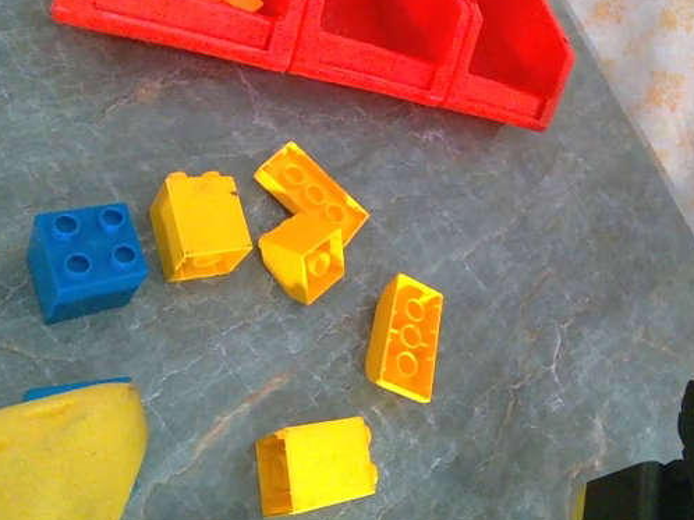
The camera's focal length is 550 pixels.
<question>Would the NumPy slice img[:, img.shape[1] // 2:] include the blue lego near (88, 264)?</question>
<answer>no</answer>
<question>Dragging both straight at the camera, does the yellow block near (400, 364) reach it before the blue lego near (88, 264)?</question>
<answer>no</answer>
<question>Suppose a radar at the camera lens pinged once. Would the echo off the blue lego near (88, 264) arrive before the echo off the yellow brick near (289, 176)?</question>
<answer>yes</answer>
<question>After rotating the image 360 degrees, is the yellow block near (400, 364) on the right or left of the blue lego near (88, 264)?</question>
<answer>right</answer>
